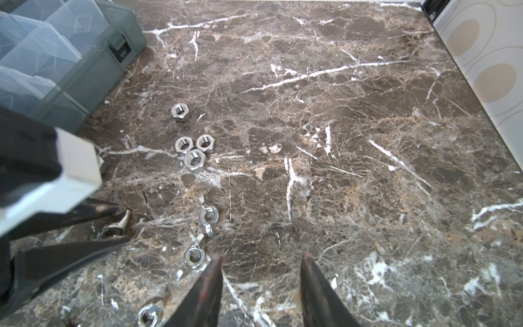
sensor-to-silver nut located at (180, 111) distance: 25cm
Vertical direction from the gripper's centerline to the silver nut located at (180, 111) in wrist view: up
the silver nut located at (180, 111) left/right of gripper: left
